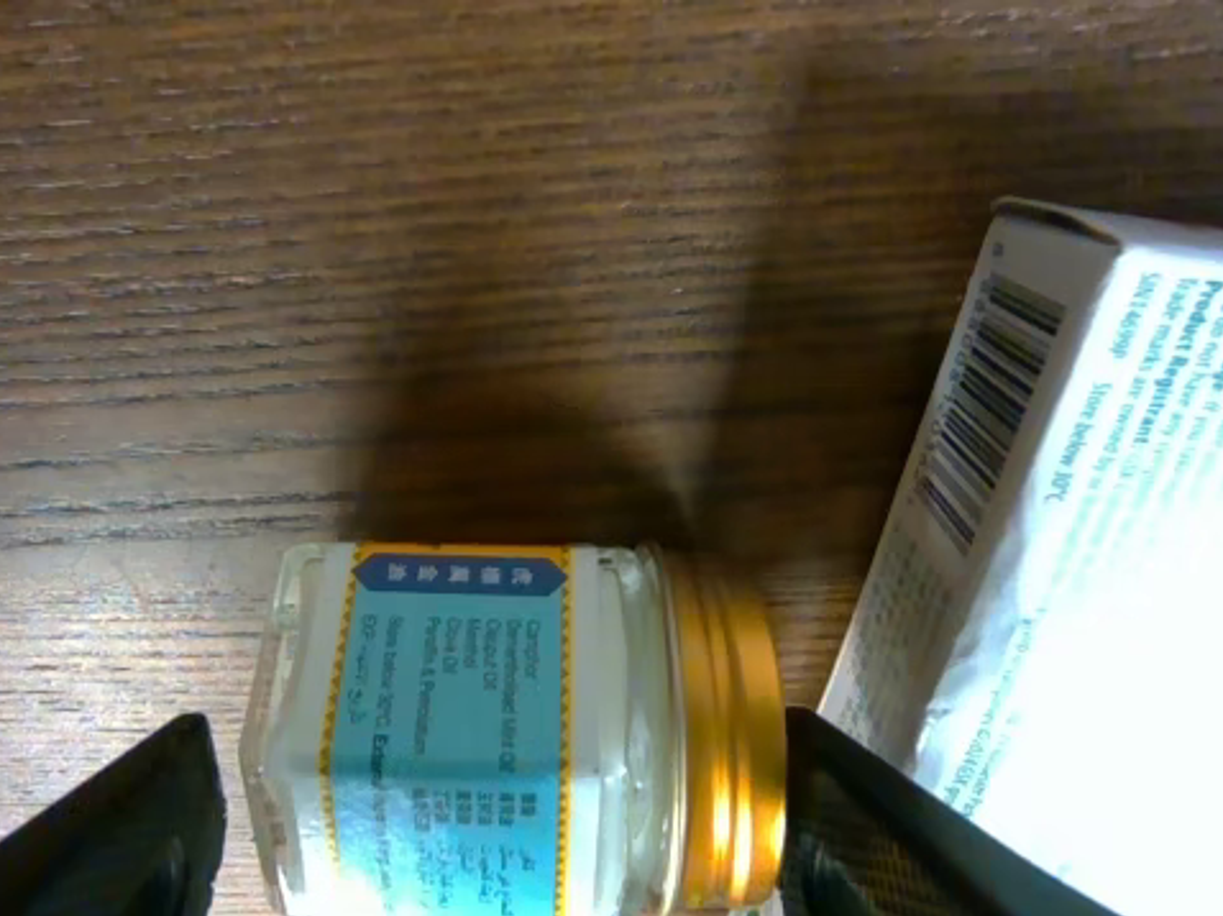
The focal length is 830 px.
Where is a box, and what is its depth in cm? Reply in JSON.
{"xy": [1075, 666], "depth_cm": 8.2}
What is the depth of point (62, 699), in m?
0.126
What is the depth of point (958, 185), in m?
0.090
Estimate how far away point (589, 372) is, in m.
0.101
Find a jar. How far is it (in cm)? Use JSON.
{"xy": [512, 745], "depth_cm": 7.7}
